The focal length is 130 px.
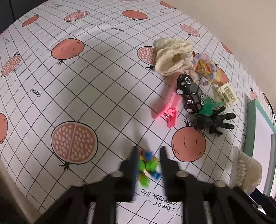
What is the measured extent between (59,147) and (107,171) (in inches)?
2.98

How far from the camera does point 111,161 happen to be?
0.16 metres

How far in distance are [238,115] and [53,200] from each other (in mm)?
420

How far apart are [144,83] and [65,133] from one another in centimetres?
14.7

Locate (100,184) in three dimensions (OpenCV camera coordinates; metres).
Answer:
(-0.024, 0.044, 0.066)

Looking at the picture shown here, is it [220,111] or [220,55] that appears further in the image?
[220,55]

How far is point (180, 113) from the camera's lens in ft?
0.68

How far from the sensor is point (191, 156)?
186mm

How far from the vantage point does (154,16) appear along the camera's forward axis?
30.3cm

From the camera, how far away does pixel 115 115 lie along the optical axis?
18.2 centimetres

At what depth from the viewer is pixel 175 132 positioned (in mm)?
194

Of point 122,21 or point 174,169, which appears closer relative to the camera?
point 174,169

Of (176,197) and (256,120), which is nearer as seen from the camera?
(176,197)

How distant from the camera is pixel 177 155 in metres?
0.18

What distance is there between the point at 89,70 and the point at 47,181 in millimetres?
189

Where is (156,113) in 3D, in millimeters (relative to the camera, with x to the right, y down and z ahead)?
(28, 3, 197)

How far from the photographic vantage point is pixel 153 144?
0.18 metres
